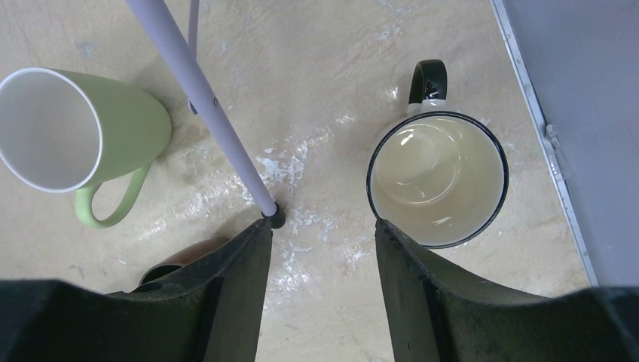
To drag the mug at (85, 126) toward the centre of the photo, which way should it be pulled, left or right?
Right.
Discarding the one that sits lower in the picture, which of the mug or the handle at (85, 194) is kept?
The mug.
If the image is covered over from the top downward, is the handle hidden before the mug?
No.
